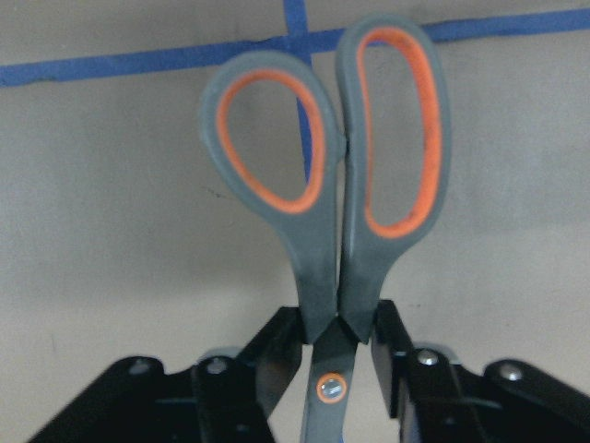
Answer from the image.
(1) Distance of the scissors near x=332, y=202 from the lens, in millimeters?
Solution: 133 mm
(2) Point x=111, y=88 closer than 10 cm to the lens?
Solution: nope
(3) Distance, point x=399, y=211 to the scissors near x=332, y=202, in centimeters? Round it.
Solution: 10 cm
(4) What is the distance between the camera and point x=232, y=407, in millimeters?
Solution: 86 mm
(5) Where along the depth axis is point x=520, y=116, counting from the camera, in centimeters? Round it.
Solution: 22 cm
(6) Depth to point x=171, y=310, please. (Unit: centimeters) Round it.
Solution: 23 cm
